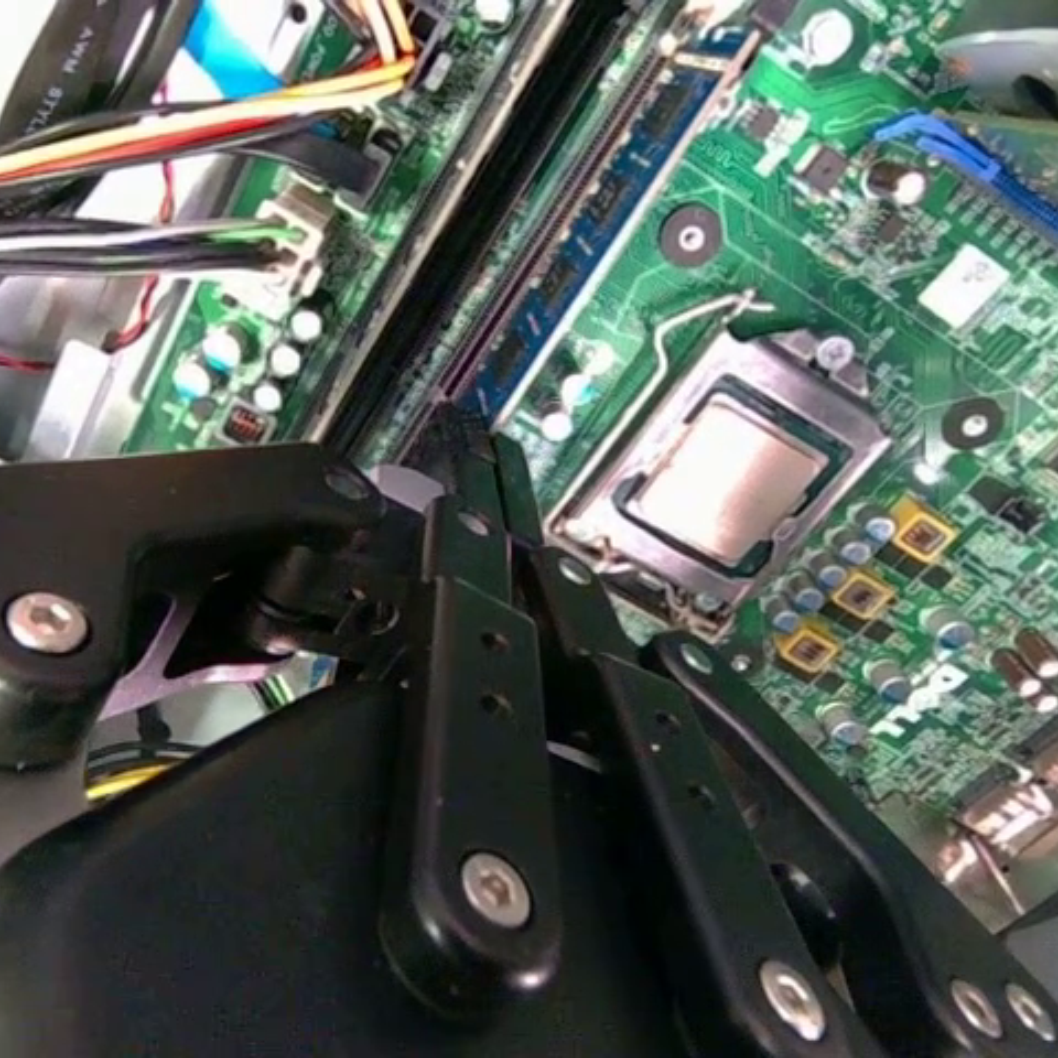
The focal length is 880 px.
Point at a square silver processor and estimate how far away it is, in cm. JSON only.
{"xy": [730, 450], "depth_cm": 18.4}
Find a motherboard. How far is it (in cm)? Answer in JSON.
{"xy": [785, 320], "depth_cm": 17.5}
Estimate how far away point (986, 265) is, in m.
0.167
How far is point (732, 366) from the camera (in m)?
0.177
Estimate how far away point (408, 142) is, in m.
0.162
